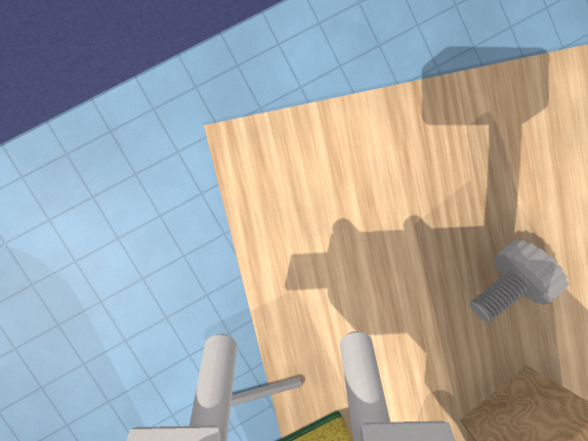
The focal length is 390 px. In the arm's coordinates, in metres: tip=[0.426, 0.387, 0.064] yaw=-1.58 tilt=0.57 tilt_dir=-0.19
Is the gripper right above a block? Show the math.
Block: at (536, 424)
Spot straight below the gripper: (264, 266)
Offset right in the image ≈ 0.149 m
Offset up in the image ≈ -0.090 m
Image right, in the arm's axes = (cos(yaw), sin(yaw)) = (cos(-1.58), sin(-1.58)) = (-0.009, -1.000)
Image up, in the arm's axes = (-sin(yaw), cos(yaw)) = (1.000, -0.009)
Move = offset right * image right + offset up * image up = 0.149 * (-0.009, -1.000) + (-0.090) * (1.000, -0.009) = (-0.091, -0.148) m
Target = tip + move = (0.426, 0.387) + (-0.091, -0.148) = (0.335, 0.239) m
Length of the move = sqrt((-0.091)^2 + (-0.148)^2) = 0.174 m
Lined up (within 0.02 m)? 0.174 >= 0.02, so no
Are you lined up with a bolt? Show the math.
Bolt: at (521, 279)
Spot straight below the gripper: (264, 266)
Offset right in the image ≈ 0.147 m
Offset up in the image ≈ -0.010 m
Image right, in the arm's axes = (cos(yaw), sin(yaw)) = (cos(-1.58), sin(-1.58)) = (-0.009, -1.000)
Image up, in the arm's axes = (-sin(yaw), cos(yaw)) = (1.000, -0.009)
Move = offset right * image right + offset up * image up = 0.147 * (-0.009, -1.000) + (-0.010) * (1.000, -0.009) = (-0.011, -0.147) m
Target = tip + move = (0.426, 0.387) + (-0.011, -0.147) = (0.415, 0.240) m
Length of the move = sqrt((-0.011)^2 + (-0.147)^2) = 0.147 m
Lined up (within 0.02 m)? 0.147 >= 0.02, so no
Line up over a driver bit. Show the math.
Driver bit: at (266, 390)
Spot straight below the gripper: (264, 266)
Offset right in the image ≈ -0.001 m
Offset up in the image ≈ -0.074 m
Image right, in the arm's axes = (cos(yaw), sin(yaw)) = (cos(-1.58), sin(-1.58)) = (-0.009, -1.000)
Image up, in the arm's axes = (-sin(yaw), cos(yaw)) = (1.000, -0.009)
Move = offset right * image right + offset up * image up = -0.001 * (-0.009, -1.000) + (-0.074) * (1.000, -0.009) = (-0.074, 0.002) m
Target = tip + move = (0.426, 0.387) + (-0.074, 0.002) = (0.352, 0.389) m
Length of the move = sqrt((-0.074)^2 + 0.002^2) = 0.074 m
Lined up already (within 0.02 m)? 0.074 >= 0.02, so no
